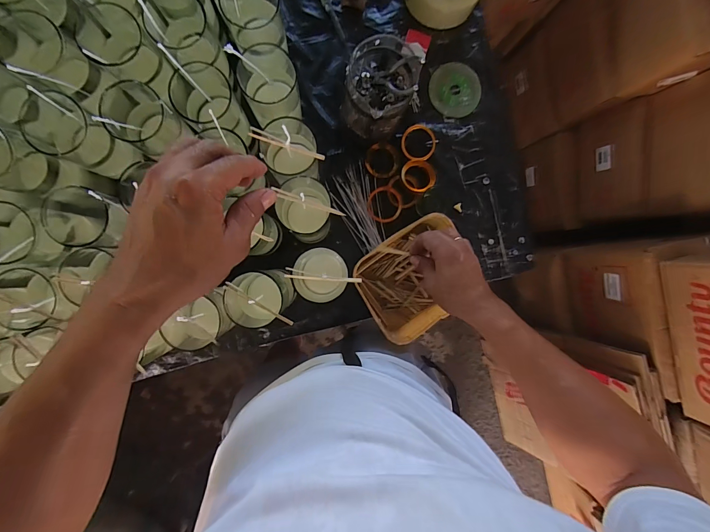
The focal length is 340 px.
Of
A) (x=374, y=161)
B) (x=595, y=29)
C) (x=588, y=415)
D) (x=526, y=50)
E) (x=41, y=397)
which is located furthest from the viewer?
(x=526, y=50)

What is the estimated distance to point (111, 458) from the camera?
0.289 metres

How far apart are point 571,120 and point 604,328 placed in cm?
72.4

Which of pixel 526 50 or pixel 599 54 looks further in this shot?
pixel 526 50

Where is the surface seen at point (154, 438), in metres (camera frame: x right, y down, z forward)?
(-0.827, 0.712, 1.392)

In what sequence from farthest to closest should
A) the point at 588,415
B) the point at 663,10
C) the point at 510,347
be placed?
the point at 663,10 > the point at 510,347 > the point at 588,415

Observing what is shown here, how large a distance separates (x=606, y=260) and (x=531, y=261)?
50.7 cm

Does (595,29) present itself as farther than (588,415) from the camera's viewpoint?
Yes

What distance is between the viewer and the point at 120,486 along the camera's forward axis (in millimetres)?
1349

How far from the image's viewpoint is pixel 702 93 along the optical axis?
91.1cm

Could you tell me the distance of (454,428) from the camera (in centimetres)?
33.4

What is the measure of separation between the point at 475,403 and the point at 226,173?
1.596 meters

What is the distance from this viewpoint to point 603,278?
3.285ft

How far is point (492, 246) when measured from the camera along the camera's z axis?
63.9 cm

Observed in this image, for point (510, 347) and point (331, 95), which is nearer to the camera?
point (510, 347)

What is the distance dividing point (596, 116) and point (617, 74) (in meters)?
0.129

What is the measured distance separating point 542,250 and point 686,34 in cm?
76.3

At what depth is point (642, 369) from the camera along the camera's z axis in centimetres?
87.3

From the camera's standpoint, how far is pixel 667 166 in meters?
0.999

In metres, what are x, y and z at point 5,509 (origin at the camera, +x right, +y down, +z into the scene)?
(-0.230, 0.160, 0.222)

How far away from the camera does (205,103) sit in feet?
1.481

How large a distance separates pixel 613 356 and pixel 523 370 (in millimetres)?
733

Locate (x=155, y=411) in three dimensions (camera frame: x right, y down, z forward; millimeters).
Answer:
(-816, 597, 1386)
